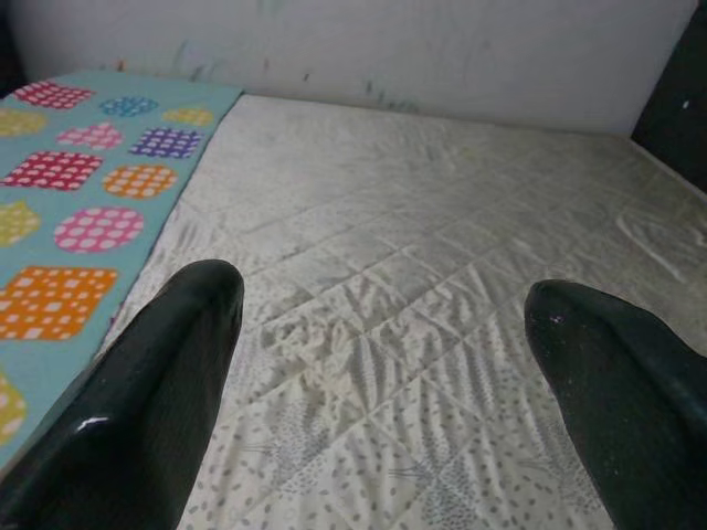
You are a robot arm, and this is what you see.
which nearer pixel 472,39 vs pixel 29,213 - Pixel 29,213.
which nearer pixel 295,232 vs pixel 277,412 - Pixel 277,412.
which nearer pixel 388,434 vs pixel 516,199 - Pixel 388,434.
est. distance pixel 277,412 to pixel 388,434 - 11.9 cm.
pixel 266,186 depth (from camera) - 84.5 cm.
